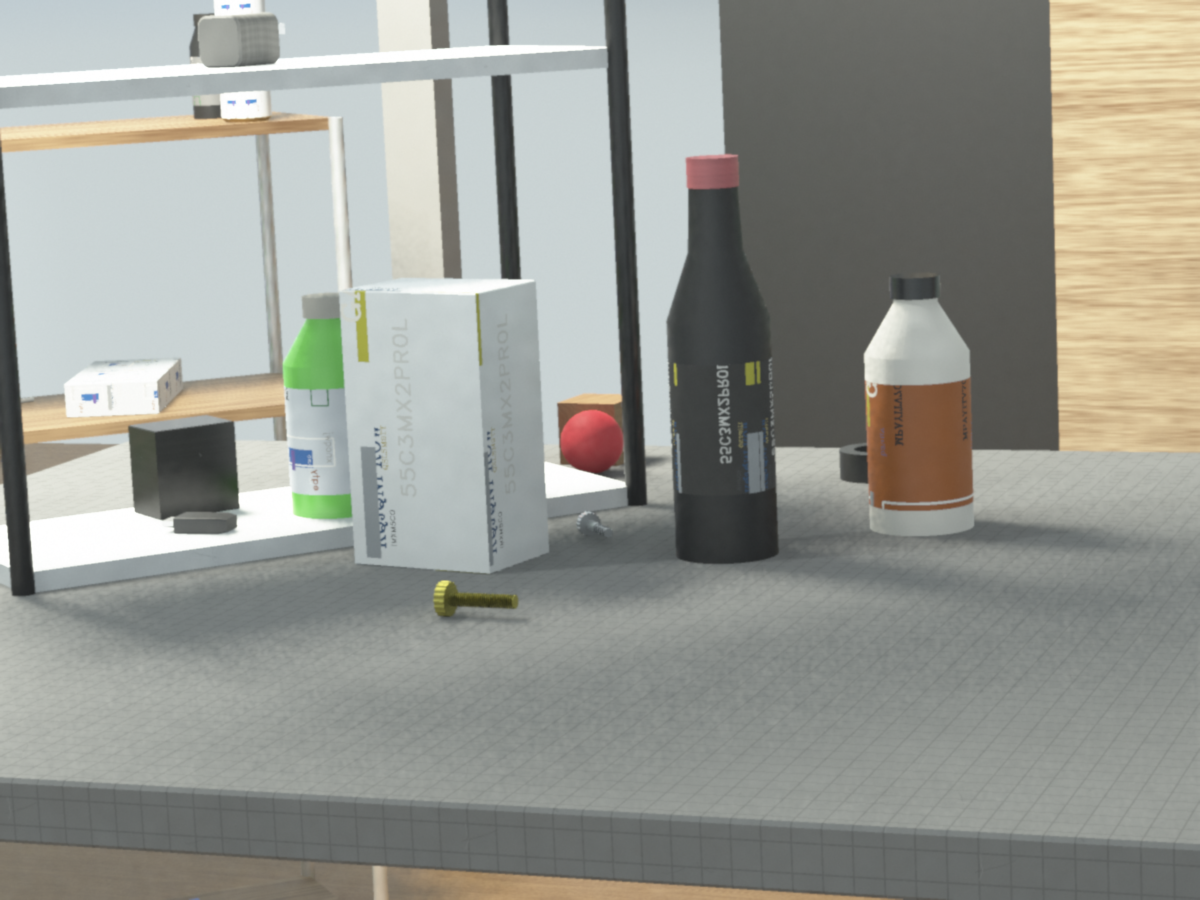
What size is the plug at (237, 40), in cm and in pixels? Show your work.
Real size ≈ 5.0 cm
Edge pixels: (199, 43), (278, 37)
Size in the image = √((278 - 199)² + (43 - 37)²) = 79 px
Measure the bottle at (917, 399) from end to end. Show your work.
Real size ≈ 15.5 cm
Edge pixels: (914, 273), (921, 535)
Size in the image = √((921 - 914)² + (535 - 273)²) = 262 px
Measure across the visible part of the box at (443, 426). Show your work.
Real size ≈ 11.4 cm
Edge pixels: (347, 431), (542, 421)
Size in the image = √((542 - 347)² + (431 - 421)²) = 195 px
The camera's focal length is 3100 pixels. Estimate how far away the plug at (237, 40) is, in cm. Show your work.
Distance = focal length × real size / size in the image = 3100 × 5.0 / 79 = 196.2 cm
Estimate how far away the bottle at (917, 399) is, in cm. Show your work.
Distance = focal length × real size / size in the image = 3100 × 15.5 / 262 = 183.4 cm
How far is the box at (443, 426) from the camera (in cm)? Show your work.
Distance = focal length × real size / size in the image = 3100 × 11.4 / 195 = 181.2 cm
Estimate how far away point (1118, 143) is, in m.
3.807
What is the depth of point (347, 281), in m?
3.318
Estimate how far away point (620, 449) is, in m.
2.093
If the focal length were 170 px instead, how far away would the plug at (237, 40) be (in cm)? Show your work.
Distance = focal length × real size / size in the image = 170 × 5.0 / 79 = 10.8 cm
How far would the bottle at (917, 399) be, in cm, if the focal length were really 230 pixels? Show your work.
Distance = focal length × real size / size in the image = 230 × 15.5 / 262 = 13.6 cm
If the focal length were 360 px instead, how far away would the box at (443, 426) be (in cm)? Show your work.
Distance = focal length × real size / size in the image = 360 × 11.4 / 195 = 21.0 cm
